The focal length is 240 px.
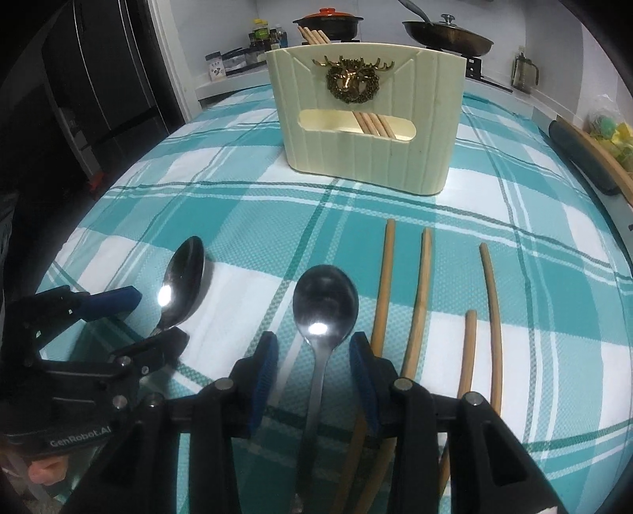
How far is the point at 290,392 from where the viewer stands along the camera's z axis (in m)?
0.112

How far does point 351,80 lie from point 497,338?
7.46 inches

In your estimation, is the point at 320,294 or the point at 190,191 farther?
the point at 190,191

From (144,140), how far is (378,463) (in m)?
1.174

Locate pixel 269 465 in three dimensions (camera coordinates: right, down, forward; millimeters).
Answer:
(-21, 94, 90)

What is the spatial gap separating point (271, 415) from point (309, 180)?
0.189m

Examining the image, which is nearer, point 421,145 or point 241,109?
point 421,145

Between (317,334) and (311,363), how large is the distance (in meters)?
0.017

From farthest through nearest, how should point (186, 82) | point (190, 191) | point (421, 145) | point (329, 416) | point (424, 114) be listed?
point (186, 82)
point (190, 191)
point (421, 145)
point (424, 114)
point (329, 416)

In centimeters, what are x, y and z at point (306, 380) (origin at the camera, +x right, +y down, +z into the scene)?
(-0.3, 5.4, 11.5)

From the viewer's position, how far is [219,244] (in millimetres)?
179

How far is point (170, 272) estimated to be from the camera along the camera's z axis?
0.475 ft

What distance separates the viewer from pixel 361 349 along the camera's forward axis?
104 mm

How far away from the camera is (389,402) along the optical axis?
0.072m

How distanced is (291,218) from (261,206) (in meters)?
0.034

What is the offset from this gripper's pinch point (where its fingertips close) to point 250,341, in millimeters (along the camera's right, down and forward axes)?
(-36, 1, 1)

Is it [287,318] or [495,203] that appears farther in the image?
[495,203]

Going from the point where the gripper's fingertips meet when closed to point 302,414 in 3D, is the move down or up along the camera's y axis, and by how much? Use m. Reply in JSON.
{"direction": "down", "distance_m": 0.033}

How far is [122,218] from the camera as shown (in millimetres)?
238

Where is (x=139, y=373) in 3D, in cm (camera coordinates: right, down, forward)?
(-8.7, 5.0, 9.1)

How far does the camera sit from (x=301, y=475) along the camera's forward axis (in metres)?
0.086

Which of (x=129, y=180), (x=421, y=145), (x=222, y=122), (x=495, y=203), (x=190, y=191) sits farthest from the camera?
(x=222, y=122)

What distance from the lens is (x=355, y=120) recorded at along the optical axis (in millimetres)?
170

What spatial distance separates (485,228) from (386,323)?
0.120 m

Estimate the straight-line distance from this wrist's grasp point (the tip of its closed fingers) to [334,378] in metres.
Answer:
0.024

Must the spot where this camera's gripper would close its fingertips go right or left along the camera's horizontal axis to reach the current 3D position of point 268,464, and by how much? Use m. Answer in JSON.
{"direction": "left", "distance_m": 0.023}

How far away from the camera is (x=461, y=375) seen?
0.338 feet
